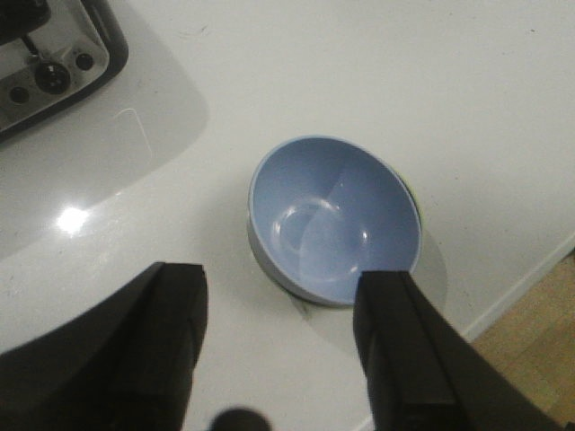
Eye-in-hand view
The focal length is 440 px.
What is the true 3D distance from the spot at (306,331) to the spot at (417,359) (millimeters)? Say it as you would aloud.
two hundred eighty-five millimetres
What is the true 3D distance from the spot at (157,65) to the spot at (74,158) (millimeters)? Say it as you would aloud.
one hundred twenty-five millimetres
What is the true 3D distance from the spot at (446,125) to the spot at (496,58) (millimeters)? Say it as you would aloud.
one hundred eight millimetres
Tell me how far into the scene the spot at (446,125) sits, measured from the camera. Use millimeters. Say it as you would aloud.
four hundred forty-one millimetres
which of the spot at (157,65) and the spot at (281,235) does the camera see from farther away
the spot at (157,65)
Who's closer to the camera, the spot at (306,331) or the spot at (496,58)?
the spot at (306,331)
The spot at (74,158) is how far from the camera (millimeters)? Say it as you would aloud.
four hundred three millimetres
